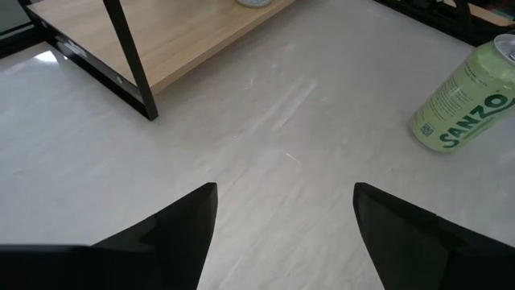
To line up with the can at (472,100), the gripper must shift right.
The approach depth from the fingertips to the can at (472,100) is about 15.0 centimeters.
